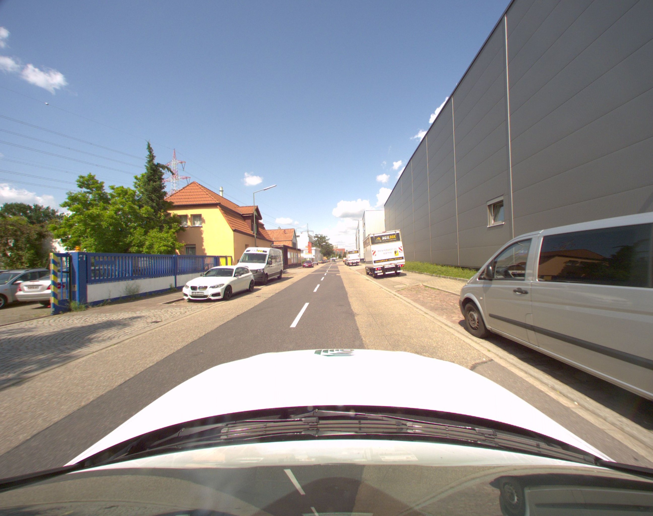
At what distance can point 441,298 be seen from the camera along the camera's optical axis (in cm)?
864

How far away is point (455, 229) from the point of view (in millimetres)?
15117

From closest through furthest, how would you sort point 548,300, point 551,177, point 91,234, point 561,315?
point 561,315, point 548,300, point 551,177, point 91,234

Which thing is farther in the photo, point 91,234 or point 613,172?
point 91,234

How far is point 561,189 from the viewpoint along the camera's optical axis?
7.42 metres

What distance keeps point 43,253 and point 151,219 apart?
925 cm

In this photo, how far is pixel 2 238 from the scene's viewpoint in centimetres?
1613

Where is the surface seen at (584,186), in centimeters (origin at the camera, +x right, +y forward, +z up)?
(695, 669, 190)

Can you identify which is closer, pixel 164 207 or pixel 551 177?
pixel 551 177

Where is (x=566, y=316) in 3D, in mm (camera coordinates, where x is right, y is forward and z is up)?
(2551, 2650, -636)

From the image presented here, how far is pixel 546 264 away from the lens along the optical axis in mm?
3098

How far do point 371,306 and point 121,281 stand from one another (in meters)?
10.00

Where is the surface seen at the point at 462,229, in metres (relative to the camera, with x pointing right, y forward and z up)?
(7.60, 14.07, 1.53)

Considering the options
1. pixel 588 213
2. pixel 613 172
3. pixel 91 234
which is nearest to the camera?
pixel 613 172

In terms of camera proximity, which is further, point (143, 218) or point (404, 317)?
point (143, 218)

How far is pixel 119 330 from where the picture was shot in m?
5.88

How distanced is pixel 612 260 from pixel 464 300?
2.27 meters

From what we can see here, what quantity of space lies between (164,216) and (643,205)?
22778mm

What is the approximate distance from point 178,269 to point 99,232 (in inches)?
190

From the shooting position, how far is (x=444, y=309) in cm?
700

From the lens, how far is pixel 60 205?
14.4 m

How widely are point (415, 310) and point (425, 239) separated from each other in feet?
50.8

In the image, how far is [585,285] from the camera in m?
2.47
